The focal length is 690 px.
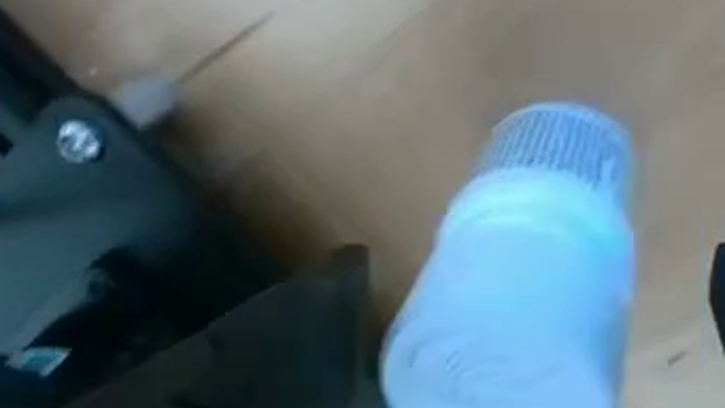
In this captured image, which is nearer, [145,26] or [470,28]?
[470,28]

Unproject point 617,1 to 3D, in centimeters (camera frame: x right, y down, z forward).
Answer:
(4.9, -3.9, 12.4)

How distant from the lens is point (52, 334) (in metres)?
0.155

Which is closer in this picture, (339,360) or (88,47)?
(339,360)

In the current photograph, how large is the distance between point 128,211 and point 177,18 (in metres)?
0.055

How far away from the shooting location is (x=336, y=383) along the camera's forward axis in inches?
3.73

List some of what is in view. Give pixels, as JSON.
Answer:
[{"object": "white bottle", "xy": [515, 302]}]

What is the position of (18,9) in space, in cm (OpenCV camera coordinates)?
(-8.8, -5.1, 19.0)

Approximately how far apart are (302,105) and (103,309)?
6.3 centimetres

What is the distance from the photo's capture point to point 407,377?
0.312 feet

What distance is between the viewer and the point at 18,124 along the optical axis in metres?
0.157

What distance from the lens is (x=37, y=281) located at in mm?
154

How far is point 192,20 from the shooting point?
0.173m

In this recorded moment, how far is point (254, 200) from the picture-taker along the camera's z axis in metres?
0.197

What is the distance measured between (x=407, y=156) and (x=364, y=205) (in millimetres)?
21

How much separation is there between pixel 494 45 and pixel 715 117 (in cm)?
4.8

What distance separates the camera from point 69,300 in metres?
0.154

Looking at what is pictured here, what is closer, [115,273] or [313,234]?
[115,273]
